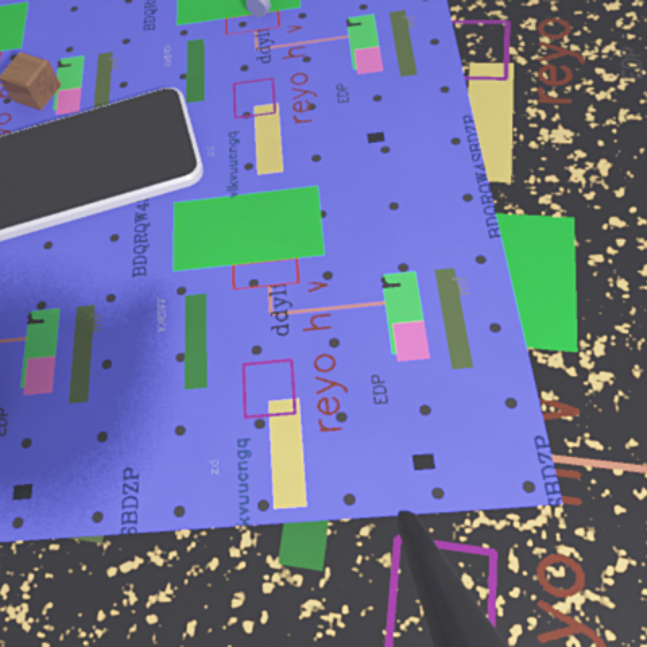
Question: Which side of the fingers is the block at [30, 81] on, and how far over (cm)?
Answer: From here, 10.8 centimetres to the left.

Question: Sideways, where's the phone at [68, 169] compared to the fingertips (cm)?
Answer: That's 8.3 centimetres to the left.

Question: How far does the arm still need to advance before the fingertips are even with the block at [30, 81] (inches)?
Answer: The block at [30, 81]: 13.2 inches.

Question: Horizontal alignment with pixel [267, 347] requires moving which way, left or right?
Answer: Hmm, right.

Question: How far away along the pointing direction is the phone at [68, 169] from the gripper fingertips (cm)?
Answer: It's 29.5 centimetres.

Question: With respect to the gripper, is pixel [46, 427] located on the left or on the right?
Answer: left

